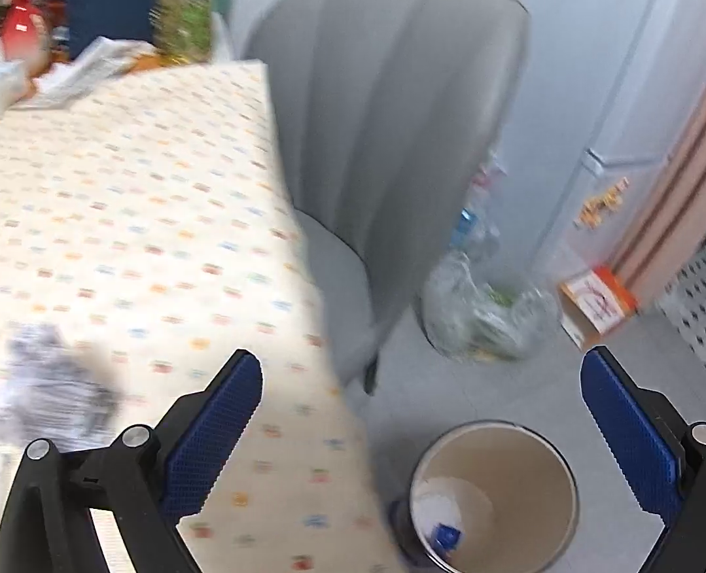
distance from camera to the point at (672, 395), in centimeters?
about 100.6cm
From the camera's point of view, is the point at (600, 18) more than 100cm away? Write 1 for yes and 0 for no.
0
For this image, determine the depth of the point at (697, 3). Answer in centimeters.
about 44.5cm
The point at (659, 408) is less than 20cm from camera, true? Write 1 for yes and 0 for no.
1
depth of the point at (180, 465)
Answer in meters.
about 0.072m
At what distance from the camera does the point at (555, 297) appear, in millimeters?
about 886mm
